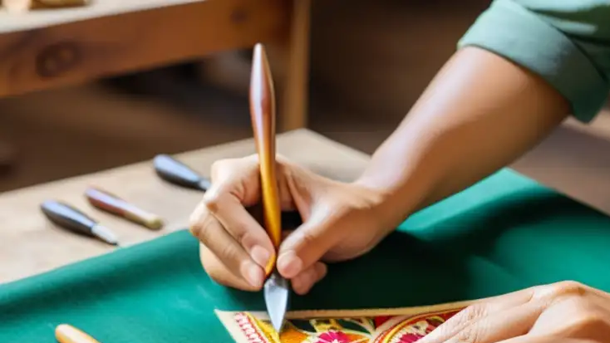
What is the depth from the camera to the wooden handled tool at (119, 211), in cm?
99.8
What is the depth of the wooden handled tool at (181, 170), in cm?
106.9
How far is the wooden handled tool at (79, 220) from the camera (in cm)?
97.0
